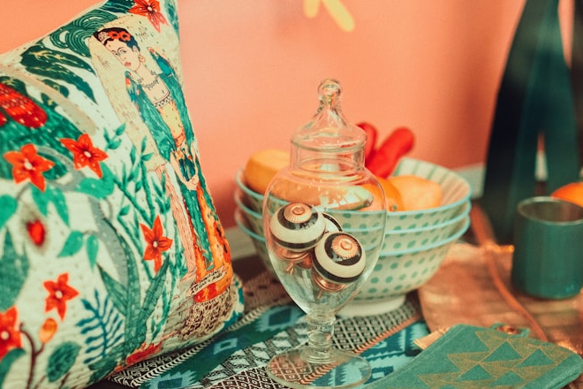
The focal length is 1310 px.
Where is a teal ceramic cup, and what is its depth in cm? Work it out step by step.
Pixel: (549, 247)
Edge pixels: (548, 298), (551, 197)
Size in the image = sqrt((551 - 548)^2 + (298 - 197)^2) = 101 px
Real size ≈ 7.6 cm
Depth = focal length * real size / size in the image = 1310 * 7.6 / 101 = 98.6 cm
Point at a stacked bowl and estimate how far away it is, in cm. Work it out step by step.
Pixel: (400, 236)
Edge pixels: (252, 240), (462, 234)
Size in the image = sqrt((462 - 252)^2 + (240 - 234)^2) = 210 px
Real size ≈ 15.5 cm
Depth = focal length * real size / size in the image = 1310 * 15.5 / 210 = 96.7 cm
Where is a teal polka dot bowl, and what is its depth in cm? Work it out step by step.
Pixel: (393, 218)
Edge pixels: (238, 206), (469, 197)
Size in the image = sqrt((469 - 238)^2 + (206 - 197)^2) = 231 px
Real size ≈ 17.3 cm
Depth = focal length * real size / size in the image = 1310 * 17.3 / 231 = 98.1 cm
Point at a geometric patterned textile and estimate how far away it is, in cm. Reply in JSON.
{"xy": [474, 377], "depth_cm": 85.4}
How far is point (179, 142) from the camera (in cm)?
87.9
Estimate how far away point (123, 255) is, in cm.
81.2
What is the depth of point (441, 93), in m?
1.22
